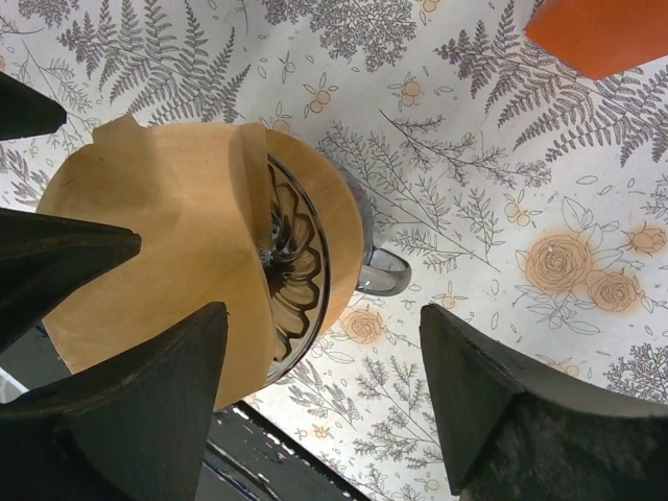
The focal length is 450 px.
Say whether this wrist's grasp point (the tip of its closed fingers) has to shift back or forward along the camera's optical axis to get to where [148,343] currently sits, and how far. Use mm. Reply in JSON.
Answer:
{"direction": "back", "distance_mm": 45}

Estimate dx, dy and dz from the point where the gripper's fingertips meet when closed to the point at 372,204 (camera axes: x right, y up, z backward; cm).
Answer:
(3.1, 5.3, -17.3)

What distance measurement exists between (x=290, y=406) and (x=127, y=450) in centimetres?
30.1

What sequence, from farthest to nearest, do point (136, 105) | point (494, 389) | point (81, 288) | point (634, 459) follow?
point (136, 105) > point (81, 288) > point (494, 389) > point (634, 459)

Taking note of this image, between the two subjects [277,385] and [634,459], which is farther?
[277,385]

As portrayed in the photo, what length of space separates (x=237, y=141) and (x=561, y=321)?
10.50 inches

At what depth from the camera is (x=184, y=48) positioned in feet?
1.07

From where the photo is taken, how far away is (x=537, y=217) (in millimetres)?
304

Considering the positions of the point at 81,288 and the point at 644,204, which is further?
the point at 644,204

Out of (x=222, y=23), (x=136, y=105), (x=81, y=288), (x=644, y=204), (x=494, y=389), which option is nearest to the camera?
(x=494, y=389)

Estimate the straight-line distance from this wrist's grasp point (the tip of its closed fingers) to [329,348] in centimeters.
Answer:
20.5

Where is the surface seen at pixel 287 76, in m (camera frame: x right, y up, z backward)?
(-0.033, 0.122, -0.318)

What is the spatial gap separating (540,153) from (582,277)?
88 mm

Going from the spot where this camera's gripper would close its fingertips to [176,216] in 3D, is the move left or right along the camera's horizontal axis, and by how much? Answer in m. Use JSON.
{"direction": "left", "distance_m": 0.049}

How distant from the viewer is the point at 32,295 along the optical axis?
0.476 feet

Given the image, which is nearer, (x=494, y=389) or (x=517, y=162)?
(x=494, y=389)

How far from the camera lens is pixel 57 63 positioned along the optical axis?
0.35 meters

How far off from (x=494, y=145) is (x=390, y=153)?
68 mm

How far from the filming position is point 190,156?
5.63 inches

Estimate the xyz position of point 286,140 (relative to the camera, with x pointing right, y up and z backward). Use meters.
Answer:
(-0.022, 0.052, -0.213)

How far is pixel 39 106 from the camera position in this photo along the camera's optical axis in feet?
0.58

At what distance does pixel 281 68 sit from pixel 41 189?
226 millimetres

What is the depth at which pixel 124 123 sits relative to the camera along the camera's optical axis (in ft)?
0.47

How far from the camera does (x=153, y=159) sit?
0.15 m

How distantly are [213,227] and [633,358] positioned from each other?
0.30m

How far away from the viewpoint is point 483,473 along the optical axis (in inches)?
3.50

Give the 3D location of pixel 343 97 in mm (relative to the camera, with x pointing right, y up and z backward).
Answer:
(7, 106, -313)
